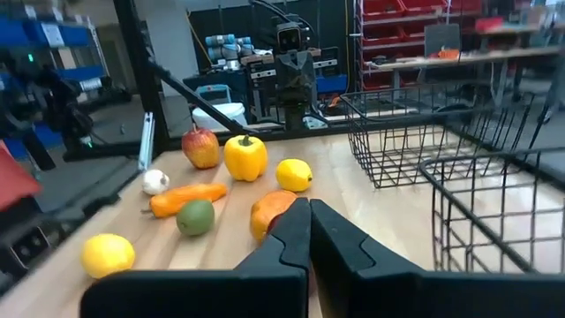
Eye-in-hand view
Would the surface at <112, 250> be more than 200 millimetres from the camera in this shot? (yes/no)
Yes
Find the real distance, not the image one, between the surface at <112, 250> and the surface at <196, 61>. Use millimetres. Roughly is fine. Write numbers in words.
Four thousand four hundred fifteen millimetres
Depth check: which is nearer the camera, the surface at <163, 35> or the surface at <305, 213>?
The surface at <305, 213>
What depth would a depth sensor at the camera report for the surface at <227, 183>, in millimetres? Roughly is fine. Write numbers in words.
Five hundred forty-four millimetres
